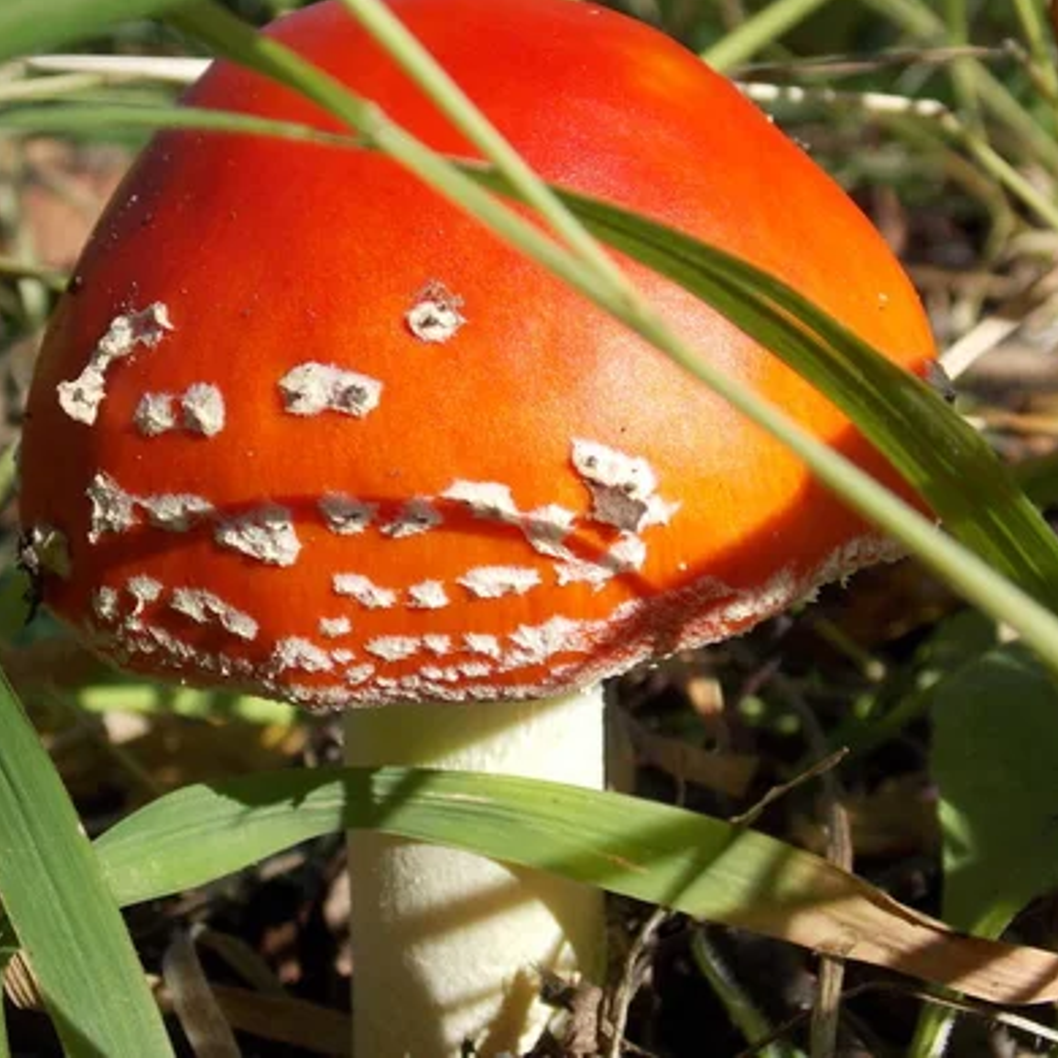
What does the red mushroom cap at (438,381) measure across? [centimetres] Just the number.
8.0
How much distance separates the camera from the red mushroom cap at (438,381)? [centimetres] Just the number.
22.7
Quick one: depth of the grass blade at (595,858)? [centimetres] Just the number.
23.5
